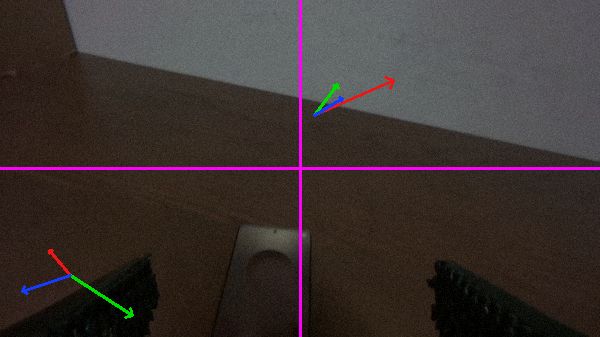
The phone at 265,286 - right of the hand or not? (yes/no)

no

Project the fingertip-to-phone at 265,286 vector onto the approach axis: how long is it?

Roughly 13.1 centimetres ahead of the tips.

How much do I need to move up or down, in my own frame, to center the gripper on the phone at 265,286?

Estimate: 14.7 centimetres down.

